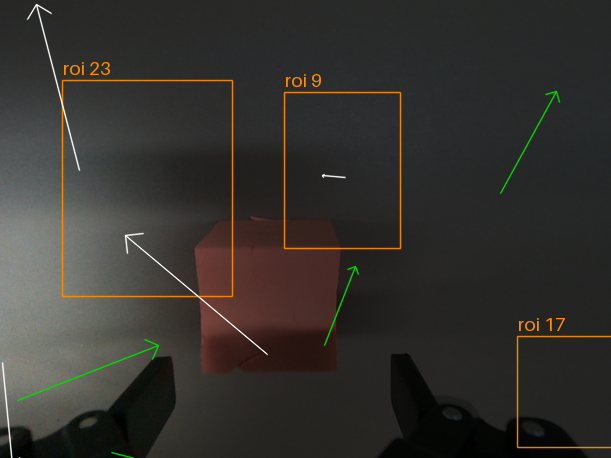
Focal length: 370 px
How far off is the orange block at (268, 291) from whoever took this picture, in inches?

6.3 in

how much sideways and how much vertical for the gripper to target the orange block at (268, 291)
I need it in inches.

left: 0.2 in, up: 1.3 in

